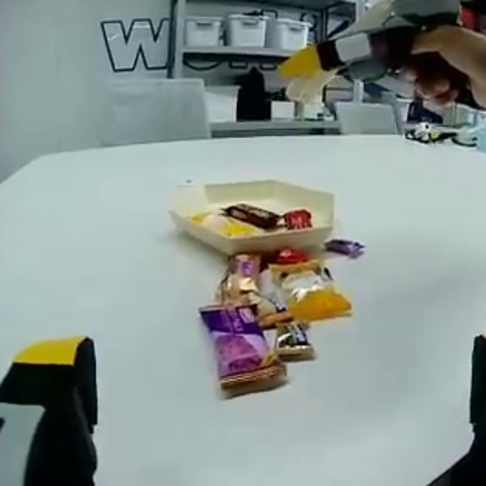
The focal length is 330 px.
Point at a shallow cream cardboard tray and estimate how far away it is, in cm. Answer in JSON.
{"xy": [277, 197], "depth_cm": 50.8}
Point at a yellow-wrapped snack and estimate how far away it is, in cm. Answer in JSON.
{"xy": [311, 294], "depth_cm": 25.7}
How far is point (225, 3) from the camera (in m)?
2.476
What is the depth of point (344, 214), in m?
0.481
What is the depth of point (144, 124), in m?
1.207
